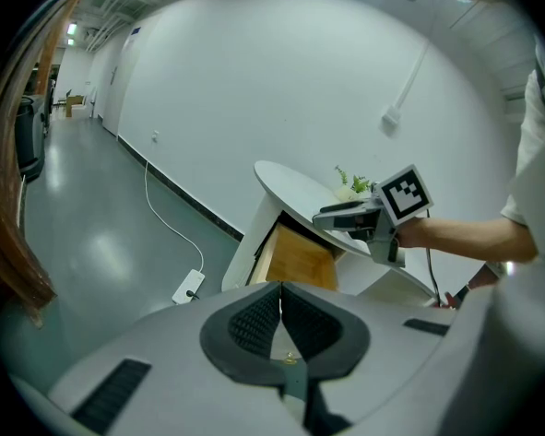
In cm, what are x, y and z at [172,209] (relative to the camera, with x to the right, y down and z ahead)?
(-86.7, -6.6, 107.9)

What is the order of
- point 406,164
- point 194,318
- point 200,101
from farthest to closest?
point 200,101, point 406,164, point 194,318

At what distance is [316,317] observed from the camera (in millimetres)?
68

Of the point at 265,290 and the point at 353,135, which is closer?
the point at 265,290

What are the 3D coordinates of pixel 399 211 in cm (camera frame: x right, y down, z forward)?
(17.1, -0.7, 14.6)

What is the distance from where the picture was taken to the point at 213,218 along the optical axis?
3.872ft

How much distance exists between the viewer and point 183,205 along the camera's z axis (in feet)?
3.857

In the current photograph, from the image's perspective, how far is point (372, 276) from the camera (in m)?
0.708

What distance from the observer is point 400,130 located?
544 millimetres

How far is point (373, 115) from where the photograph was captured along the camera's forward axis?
22.42 inches

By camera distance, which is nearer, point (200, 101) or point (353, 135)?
point (353, 135)

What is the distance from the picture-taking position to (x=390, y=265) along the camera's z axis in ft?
0.620

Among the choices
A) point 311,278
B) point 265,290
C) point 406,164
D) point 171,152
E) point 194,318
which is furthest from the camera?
point 171,152

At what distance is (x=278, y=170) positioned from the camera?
51.5cm

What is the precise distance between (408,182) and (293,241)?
1.256 ft

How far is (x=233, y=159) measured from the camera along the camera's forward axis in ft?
3.054

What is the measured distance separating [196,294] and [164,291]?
0.183 meters

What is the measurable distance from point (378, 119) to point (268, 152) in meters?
0.706

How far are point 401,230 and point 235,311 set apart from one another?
0.812 feet

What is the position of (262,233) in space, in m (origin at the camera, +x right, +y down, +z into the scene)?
(-0.035, 0.054, 0.478)

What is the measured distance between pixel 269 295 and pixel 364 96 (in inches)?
40.33

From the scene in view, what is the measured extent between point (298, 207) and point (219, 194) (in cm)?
93.1

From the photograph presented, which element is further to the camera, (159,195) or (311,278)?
(159,195)
